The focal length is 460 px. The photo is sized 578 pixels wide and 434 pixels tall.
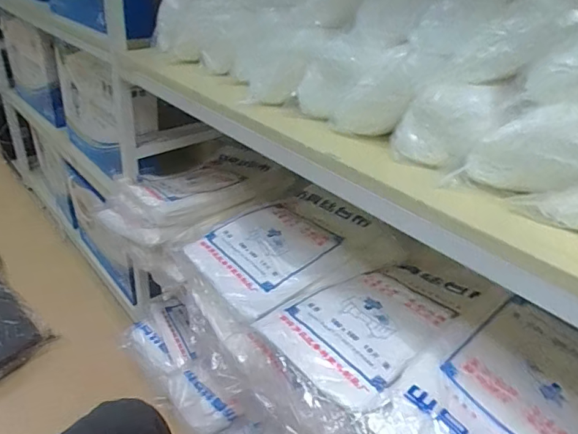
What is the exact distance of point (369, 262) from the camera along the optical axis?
2.584 ft

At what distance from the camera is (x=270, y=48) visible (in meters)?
0.63

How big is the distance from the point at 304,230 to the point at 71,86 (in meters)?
0.84

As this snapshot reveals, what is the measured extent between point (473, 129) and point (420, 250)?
1.154ft

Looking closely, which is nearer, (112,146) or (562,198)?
(562,198)

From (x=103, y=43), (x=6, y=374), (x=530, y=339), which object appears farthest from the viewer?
(x=6, y=374)

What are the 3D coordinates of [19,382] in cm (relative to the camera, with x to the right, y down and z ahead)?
(-72.3, 44.4, 117.2)

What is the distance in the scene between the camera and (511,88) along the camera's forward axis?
1.475 feet

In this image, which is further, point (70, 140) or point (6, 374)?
point (70, 140)

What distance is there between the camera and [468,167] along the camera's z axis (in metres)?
0.47

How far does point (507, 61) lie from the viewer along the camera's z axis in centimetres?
44.3

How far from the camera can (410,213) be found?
1.586 ft

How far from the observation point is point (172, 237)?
33.99 inches

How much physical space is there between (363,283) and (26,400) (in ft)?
3.23

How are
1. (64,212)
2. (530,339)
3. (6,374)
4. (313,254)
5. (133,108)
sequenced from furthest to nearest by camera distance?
(64,212)
(6,374)
(133,108)
(313,254)
(530,339)

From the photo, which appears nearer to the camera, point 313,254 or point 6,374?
point 313,254

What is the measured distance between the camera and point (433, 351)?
1.976 ft

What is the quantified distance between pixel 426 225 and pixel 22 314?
126.6 cm

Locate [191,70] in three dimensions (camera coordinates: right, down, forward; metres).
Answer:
(-0.176, -0.264, 0.810)

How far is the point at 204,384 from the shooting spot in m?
1.03

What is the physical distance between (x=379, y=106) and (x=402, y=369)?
325 millimetres

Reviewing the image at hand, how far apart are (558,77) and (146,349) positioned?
1.05 m

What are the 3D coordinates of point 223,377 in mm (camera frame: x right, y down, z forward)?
(-103, 252, 709)
